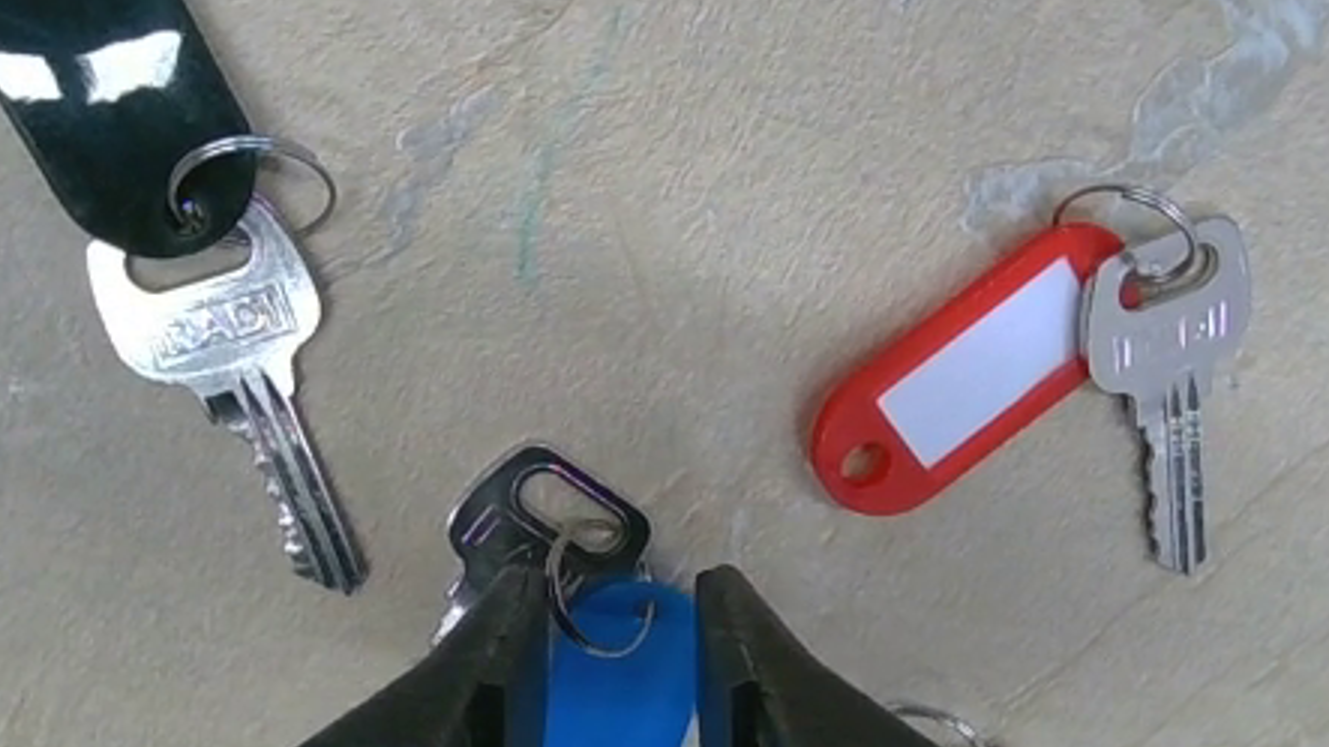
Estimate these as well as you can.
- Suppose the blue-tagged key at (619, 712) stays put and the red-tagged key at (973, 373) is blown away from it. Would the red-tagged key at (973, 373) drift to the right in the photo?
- yes
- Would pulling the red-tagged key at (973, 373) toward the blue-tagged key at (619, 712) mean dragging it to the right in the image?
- no
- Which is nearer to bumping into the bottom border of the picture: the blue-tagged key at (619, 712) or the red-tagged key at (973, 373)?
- the blue-tagged key
